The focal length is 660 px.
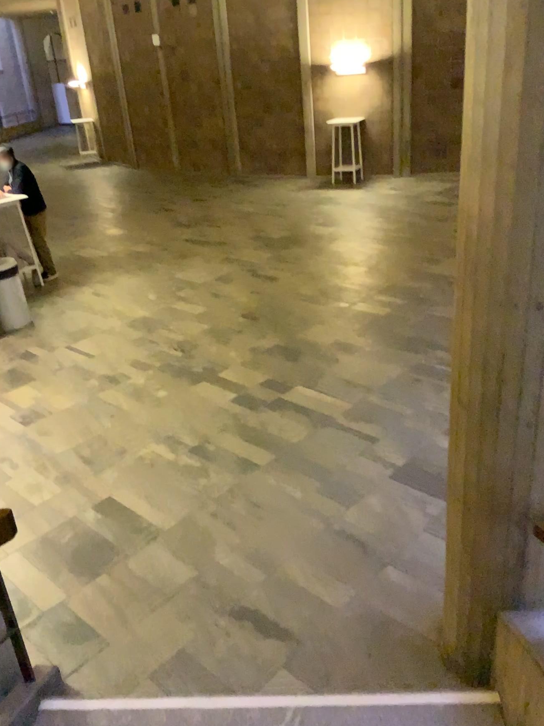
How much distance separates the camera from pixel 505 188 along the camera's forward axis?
2.00 metres

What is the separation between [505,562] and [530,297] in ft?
3.58

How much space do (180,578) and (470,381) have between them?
216 cm

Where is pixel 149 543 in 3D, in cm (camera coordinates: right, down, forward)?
(-74, 109, 399)

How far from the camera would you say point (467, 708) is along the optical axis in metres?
2.69

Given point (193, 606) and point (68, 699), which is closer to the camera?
point (68, 699)

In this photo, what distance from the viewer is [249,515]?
416 centimetres

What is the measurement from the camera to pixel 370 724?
263 centimetres

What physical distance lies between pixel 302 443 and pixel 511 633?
2531mm

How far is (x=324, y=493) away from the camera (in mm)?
4300

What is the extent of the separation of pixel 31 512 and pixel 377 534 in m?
2.24

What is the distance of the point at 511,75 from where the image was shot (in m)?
1.86

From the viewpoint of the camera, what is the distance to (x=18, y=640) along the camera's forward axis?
119 inches

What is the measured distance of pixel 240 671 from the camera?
307 centimetres

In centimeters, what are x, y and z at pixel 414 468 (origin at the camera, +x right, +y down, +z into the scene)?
(96, 71, 447)

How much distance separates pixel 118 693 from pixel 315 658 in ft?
2.99

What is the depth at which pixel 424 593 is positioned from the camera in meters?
3.46

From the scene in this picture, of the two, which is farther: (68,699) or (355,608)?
(355,608)

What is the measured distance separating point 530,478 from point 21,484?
3554 millimetres

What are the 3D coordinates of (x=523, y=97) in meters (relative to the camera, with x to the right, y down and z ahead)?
(0.71, -0.74, 1.86)
